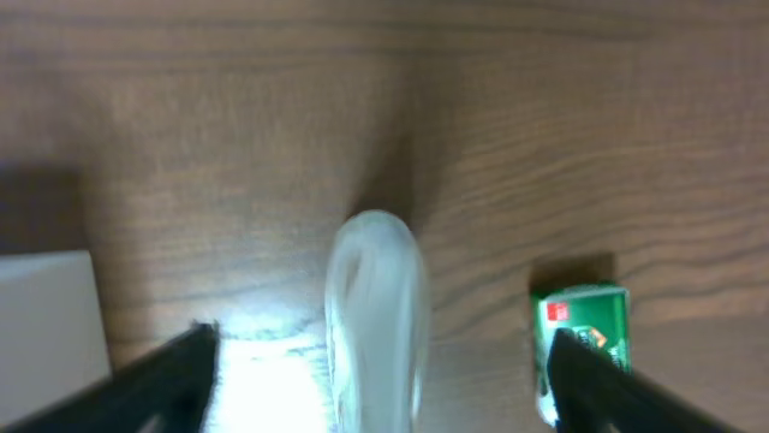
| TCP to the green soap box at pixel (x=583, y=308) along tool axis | 122 mm. |
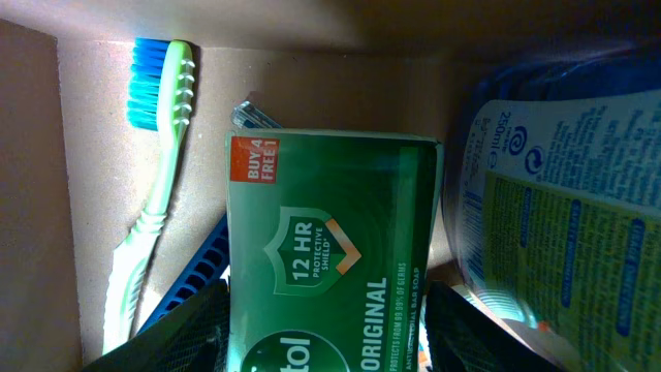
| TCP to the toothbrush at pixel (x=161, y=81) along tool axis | 35 mm. |
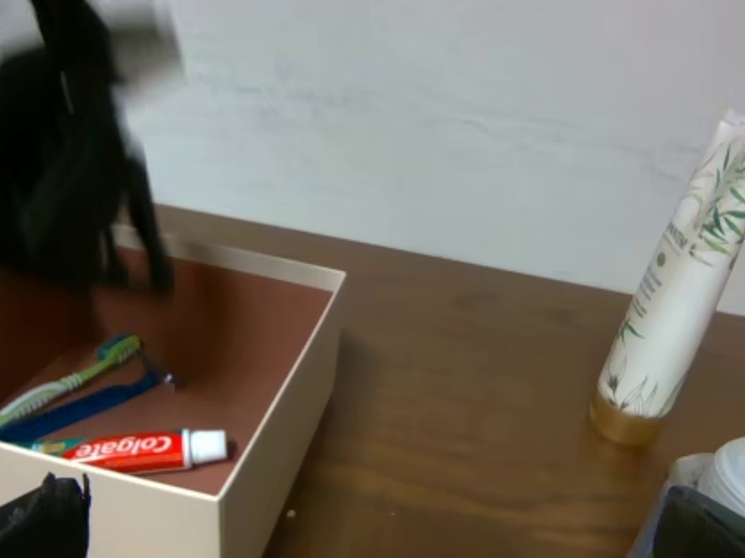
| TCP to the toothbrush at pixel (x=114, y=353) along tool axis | 270 mm. |
